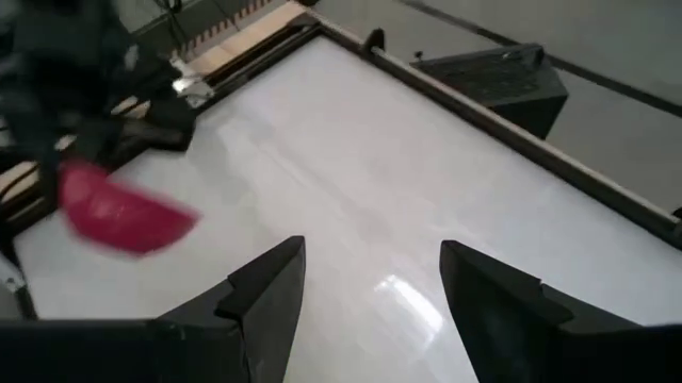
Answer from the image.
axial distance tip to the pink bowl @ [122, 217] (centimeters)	11.9
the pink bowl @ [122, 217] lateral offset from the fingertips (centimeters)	16.3 left
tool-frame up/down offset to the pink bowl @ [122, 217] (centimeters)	4.3 down
